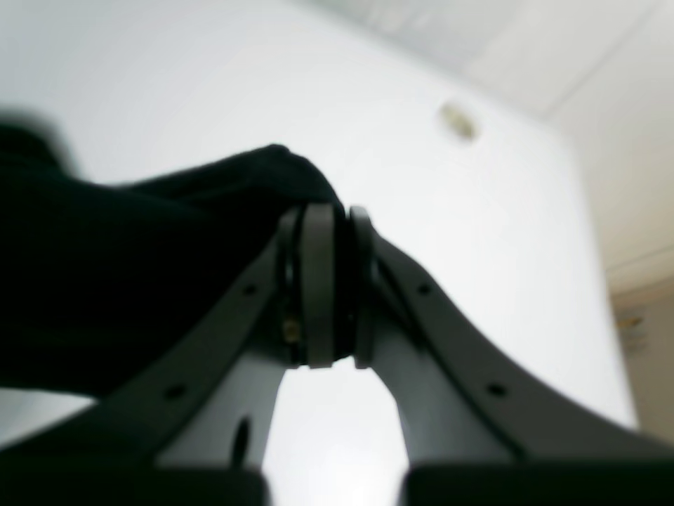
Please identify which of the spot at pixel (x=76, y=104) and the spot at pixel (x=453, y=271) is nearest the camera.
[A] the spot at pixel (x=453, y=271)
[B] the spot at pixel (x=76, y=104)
B
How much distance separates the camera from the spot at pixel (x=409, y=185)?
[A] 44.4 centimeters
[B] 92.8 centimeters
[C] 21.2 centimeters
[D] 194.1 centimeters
A
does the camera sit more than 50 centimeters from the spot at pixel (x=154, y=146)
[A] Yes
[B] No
B
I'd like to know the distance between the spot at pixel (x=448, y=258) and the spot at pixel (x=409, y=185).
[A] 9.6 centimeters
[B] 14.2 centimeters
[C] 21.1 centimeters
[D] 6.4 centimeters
A
